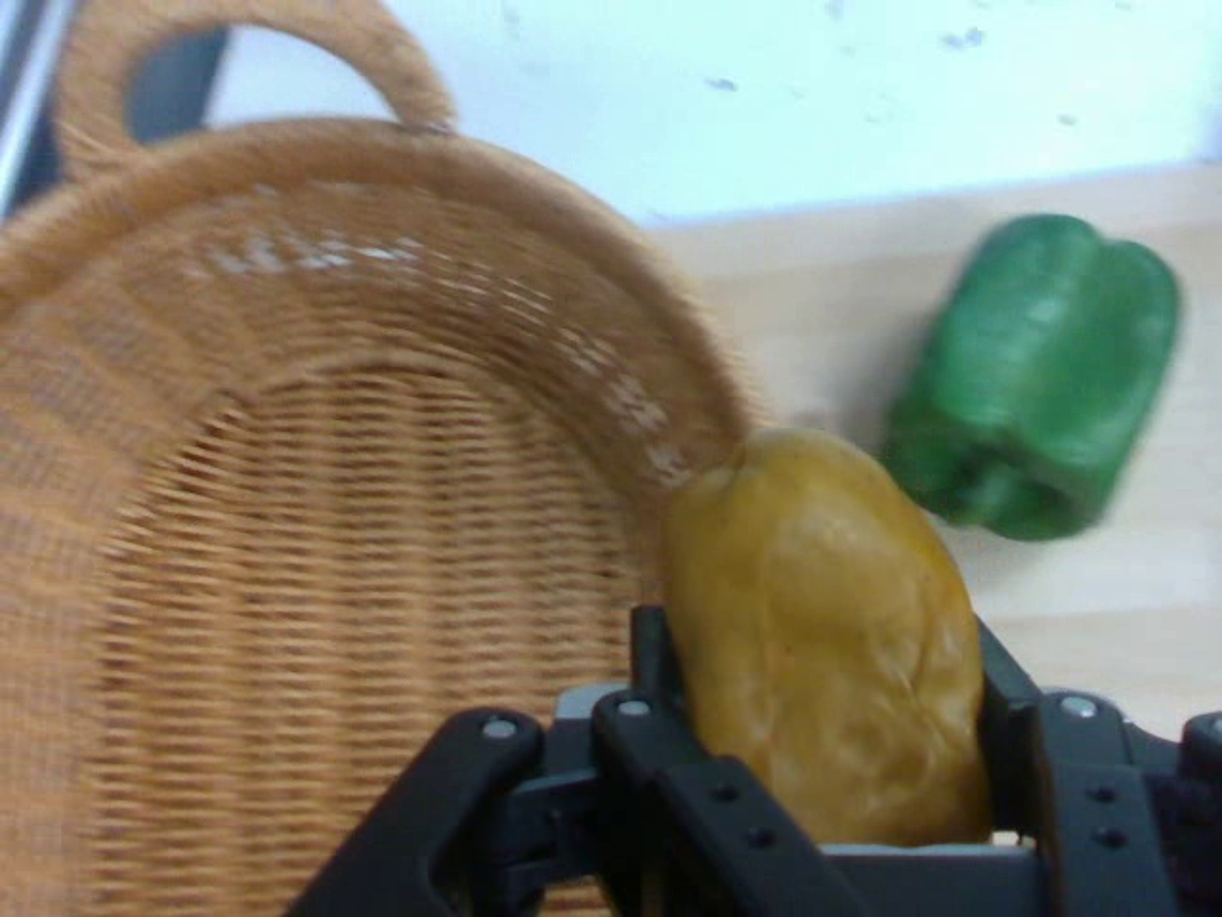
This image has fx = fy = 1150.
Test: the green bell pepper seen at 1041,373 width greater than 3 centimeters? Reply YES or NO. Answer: YES
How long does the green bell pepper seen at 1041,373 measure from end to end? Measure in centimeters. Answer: around 8.8 centimeters
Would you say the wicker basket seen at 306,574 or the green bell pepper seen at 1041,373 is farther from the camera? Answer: the wicker basket
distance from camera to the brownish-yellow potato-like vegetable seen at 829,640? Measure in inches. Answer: around 5.8 inches
